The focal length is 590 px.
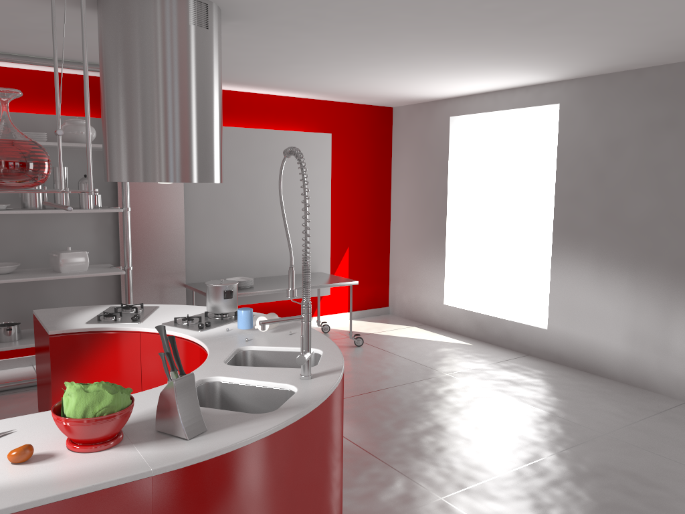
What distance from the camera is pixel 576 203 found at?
531cm

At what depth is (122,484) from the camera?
1.57 metres

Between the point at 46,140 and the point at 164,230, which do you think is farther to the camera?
the point at 164,230

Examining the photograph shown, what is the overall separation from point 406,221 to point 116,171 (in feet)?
15.1

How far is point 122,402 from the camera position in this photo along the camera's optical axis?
68.1 inches

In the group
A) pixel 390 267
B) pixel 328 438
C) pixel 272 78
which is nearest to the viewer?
pixel 328 438

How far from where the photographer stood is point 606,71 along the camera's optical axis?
16.2 feet

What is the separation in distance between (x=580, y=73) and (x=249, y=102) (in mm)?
3248

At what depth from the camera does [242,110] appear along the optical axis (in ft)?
20.4

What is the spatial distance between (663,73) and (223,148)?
3.88 m

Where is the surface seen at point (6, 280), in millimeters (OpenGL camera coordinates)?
(-2487, -176, -4388)

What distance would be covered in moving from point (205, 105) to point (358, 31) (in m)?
1.17

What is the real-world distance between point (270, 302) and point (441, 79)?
9.86ft

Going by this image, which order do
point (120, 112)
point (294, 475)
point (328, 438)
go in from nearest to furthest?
point (294, 475) → point (328, 438) → point (120, 112)

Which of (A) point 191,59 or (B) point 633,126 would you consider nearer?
(A) point 191,59

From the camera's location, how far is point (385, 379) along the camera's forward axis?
506 cm

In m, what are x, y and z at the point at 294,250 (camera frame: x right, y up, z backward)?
(-0.52, 0.07, -6.42)

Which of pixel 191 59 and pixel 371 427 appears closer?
pixel 191 59

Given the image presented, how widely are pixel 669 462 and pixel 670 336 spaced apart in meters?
1.40

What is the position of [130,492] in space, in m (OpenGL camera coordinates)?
(-0.57, -0.63, -1.58)

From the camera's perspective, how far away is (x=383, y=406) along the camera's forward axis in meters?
4.45

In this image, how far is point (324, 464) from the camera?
7.30 ft

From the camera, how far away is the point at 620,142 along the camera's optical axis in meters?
4.93
